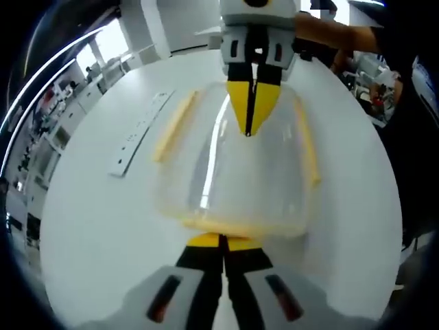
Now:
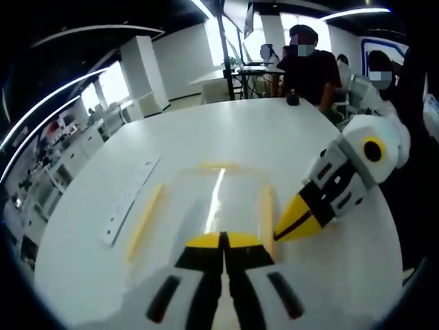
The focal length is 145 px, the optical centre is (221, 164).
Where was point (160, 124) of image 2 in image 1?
[170, 64]
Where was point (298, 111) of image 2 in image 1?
[312, 66]
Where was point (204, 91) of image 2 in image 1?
[211, 42]
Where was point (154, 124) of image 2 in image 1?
[164, 65]
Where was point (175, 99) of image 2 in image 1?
[179, 50]
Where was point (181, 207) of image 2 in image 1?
[204, 126]
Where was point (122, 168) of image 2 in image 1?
[132, 103]
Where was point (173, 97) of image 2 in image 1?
[176, 49]
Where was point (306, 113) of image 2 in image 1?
[321, 71]
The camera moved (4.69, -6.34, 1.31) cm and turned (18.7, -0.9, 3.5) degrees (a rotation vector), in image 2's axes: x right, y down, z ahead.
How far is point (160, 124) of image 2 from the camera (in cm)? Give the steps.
Match in image 1: (170, 64)
Lens distortion: too large to triangulate
Depth ≈ 65.6 cm
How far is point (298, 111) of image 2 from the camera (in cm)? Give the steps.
Match in image 1: (312, 66)
Lens distortion: too large to triangulate
Depth ≈ 49.7 cm
